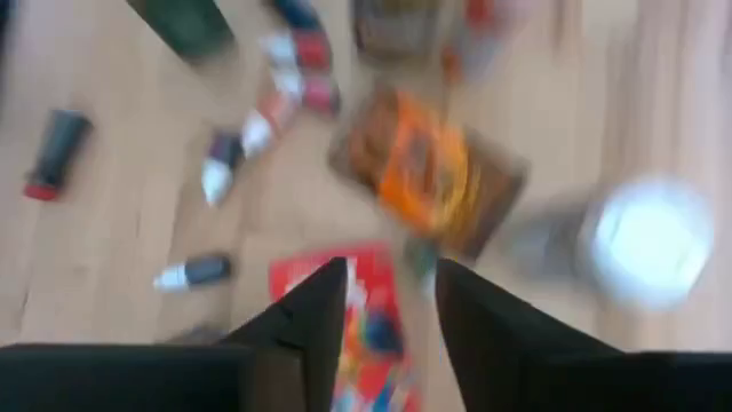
**What lateral offset do the fingertips have to make up to be aligned with the white lid seen at column 652, row 238? Reply in plain English.**
For the white lid seen at column 652, row 238: 4.2 in right.

**Need depth of the white lid seen at column 652, row 238 from the camera. Answer in a sentence.**
I'd estimate 5.8 in.

